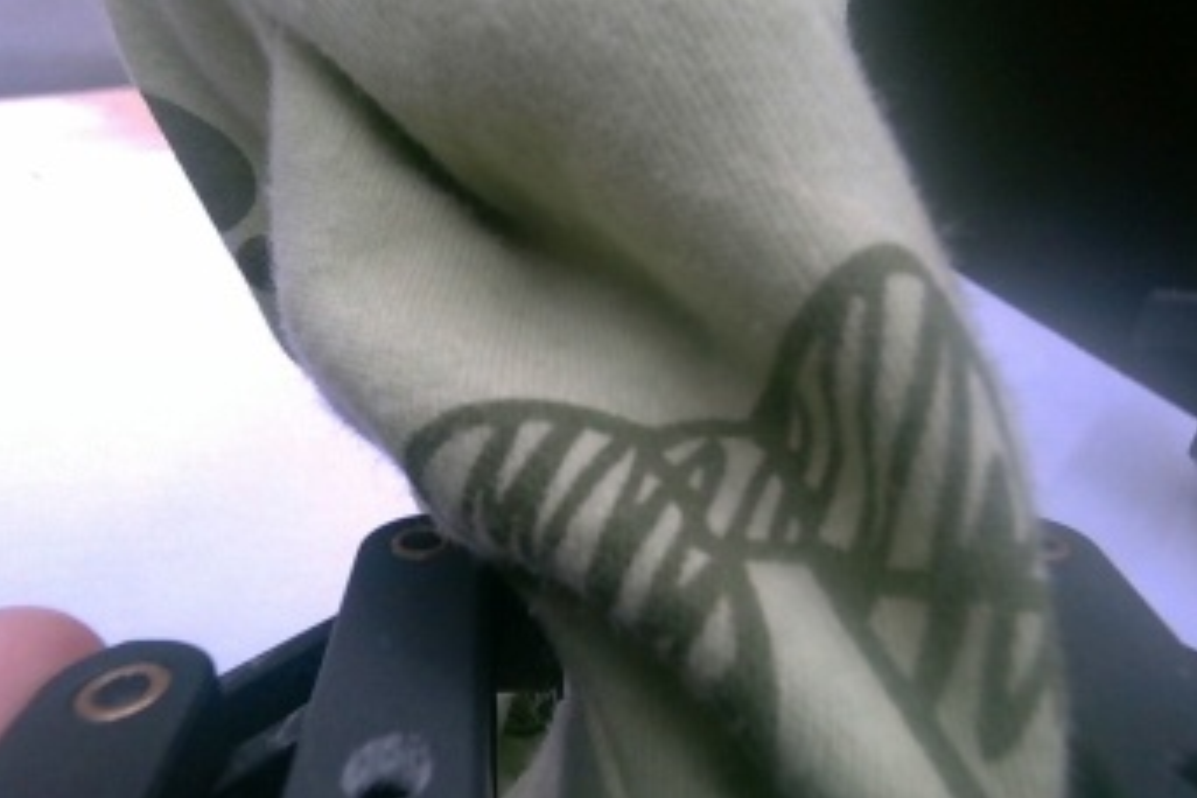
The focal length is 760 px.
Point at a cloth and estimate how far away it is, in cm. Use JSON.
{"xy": [649, 344], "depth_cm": 6.5}
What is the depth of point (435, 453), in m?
0.07
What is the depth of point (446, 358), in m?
0.07
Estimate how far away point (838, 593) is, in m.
0.06
